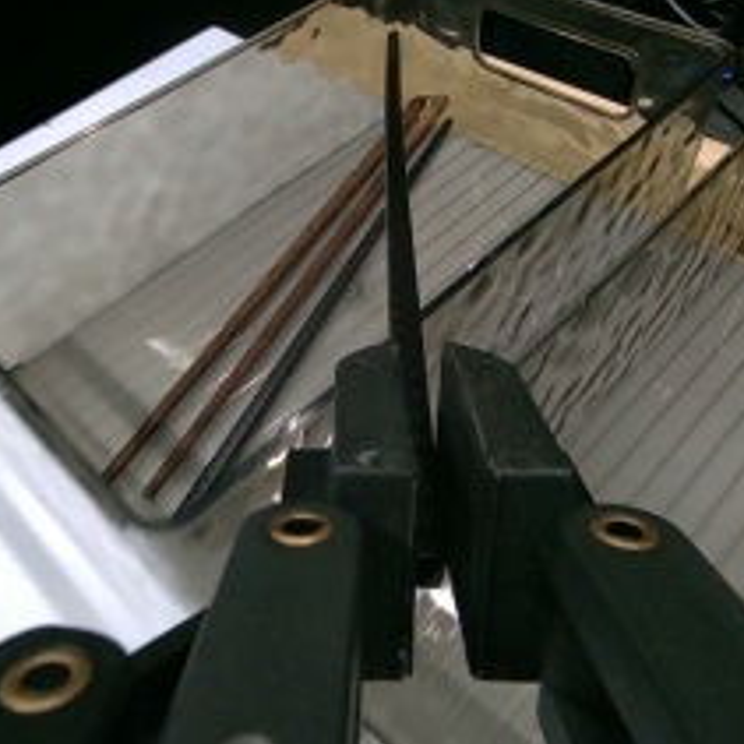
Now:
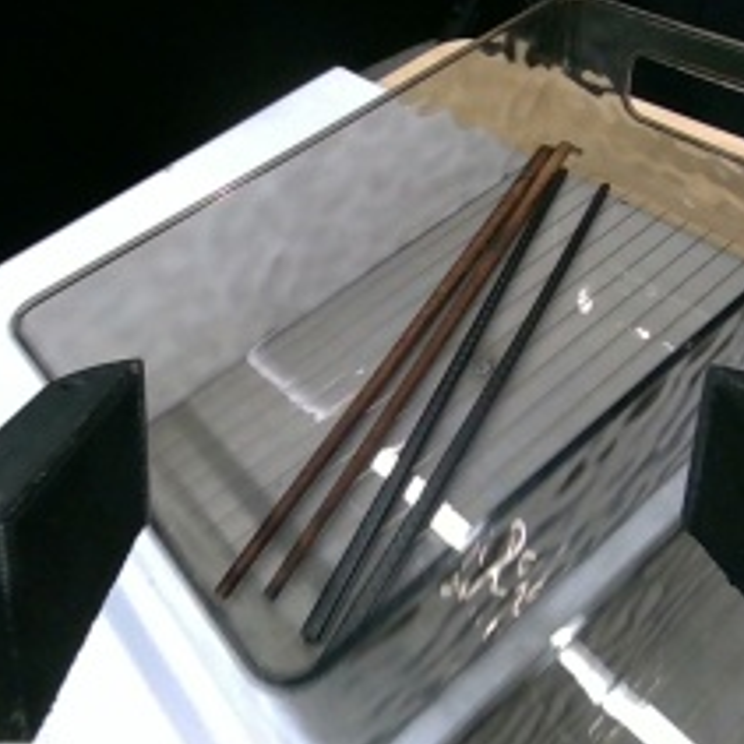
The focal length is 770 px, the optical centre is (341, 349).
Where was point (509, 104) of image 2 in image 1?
[371, 56]
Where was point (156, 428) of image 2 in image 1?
[43, 361]
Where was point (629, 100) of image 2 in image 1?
[479, 52]
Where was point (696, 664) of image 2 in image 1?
hidden
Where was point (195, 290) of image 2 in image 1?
[75, 224]
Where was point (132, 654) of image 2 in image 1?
[24, 563]
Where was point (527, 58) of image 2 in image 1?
[386, 13]
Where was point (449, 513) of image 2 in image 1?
hidden
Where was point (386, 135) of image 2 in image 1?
[253, 80]
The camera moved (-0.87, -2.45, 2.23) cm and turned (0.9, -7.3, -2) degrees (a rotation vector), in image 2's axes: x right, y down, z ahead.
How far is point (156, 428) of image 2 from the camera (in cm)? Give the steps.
In image 1: (43, 361)
Lens distortion: small
With the camera's turn undone = (43, 361) rotated by (-0.9, 7.3, 2) degrees = (151, 364)
Shift in y = 364 − 428 = -64 px
Pixels from centre = 364 − 349 = 15 px
Depth = (focal length × move down − pixels from centre × move ahead) ÷ shift = (770 × (-2.45) − 15 × 2.23) ÷ (-64) = (-1886.5 − 33.45) ÷ (-64) = -1919.95 ÷ (-64) = 30.0 cm
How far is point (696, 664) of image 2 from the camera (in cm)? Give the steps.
In image 1: hidden, so can't triangulate
Depth by eye ≈ 20.9 cm
